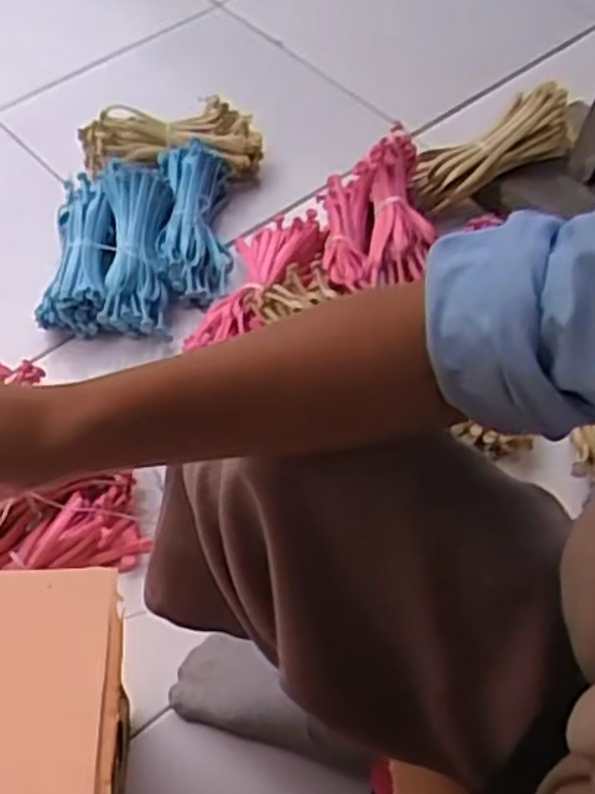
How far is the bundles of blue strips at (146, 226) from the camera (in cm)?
95.3
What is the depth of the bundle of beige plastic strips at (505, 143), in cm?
96.1
